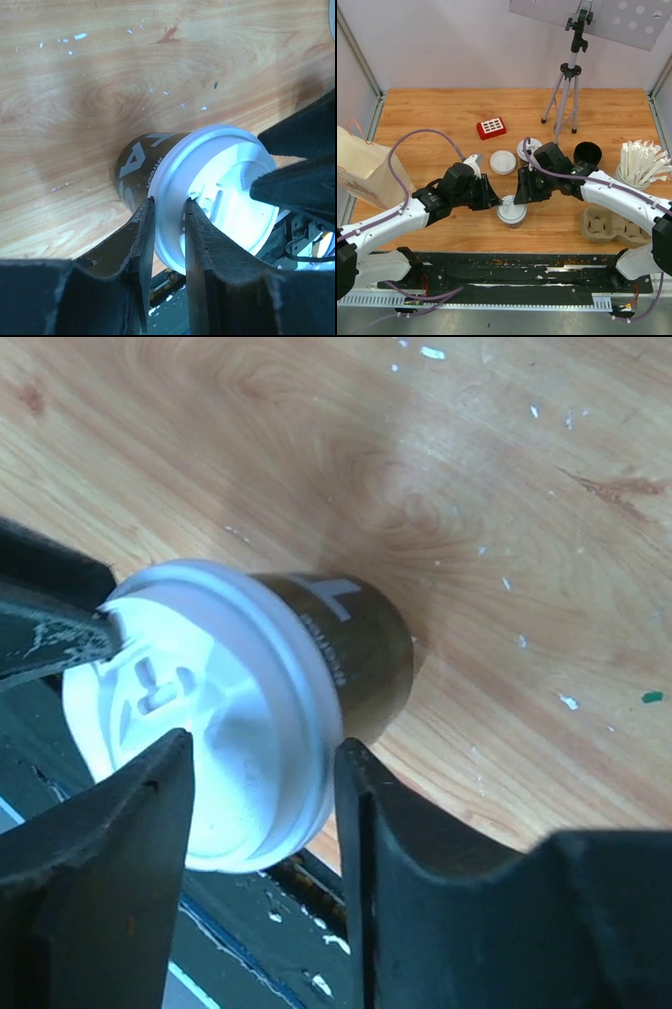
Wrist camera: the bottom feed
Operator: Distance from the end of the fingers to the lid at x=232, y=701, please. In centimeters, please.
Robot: about 1.4 centimeters
